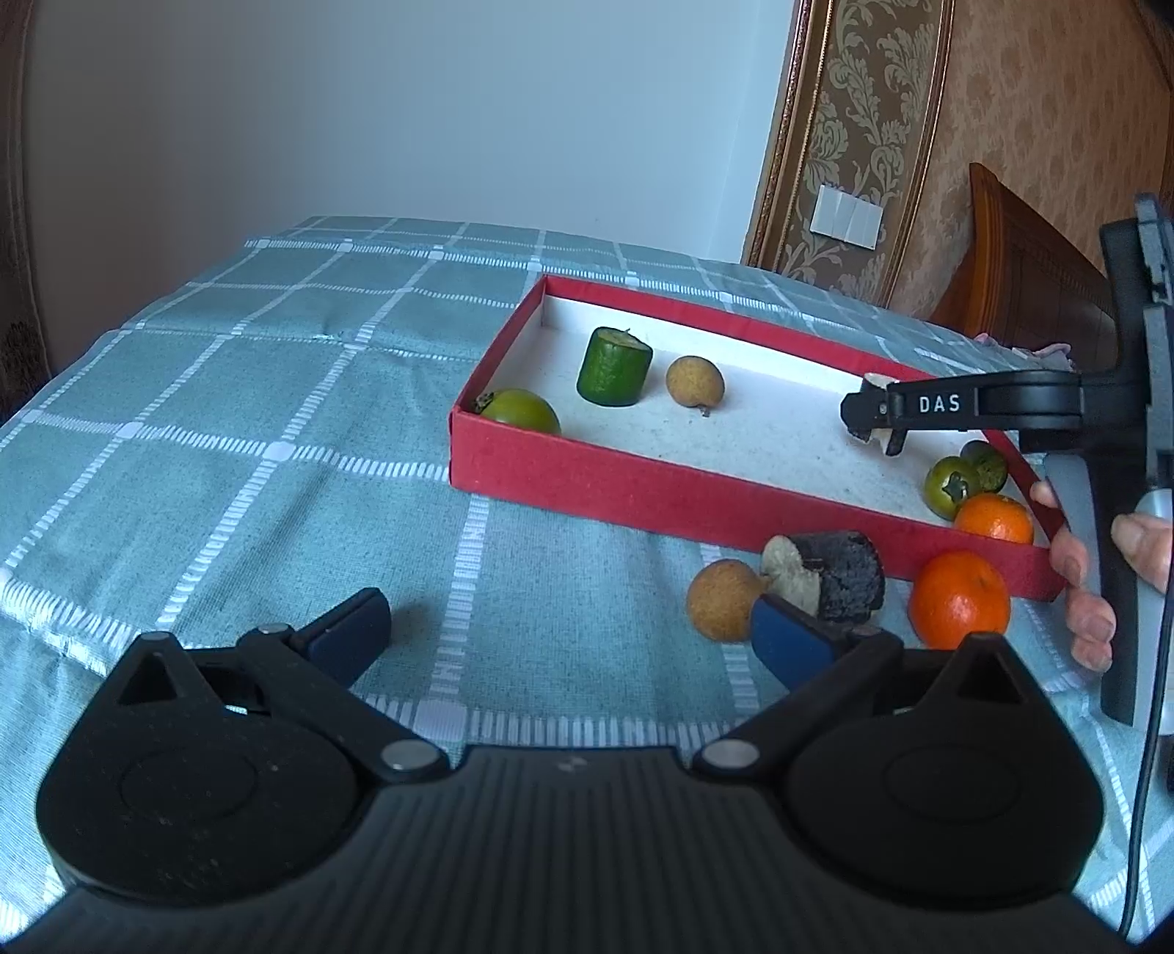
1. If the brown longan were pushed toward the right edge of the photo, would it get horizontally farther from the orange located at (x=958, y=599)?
no
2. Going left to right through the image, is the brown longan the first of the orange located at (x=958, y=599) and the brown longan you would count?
yes
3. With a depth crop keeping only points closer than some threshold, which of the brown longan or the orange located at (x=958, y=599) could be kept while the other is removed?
the orange
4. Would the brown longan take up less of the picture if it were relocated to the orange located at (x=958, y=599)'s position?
no
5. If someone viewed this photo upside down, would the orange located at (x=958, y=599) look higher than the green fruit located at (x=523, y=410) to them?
yes
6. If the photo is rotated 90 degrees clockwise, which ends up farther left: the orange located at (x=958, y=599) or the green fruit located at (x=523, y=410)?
the orange
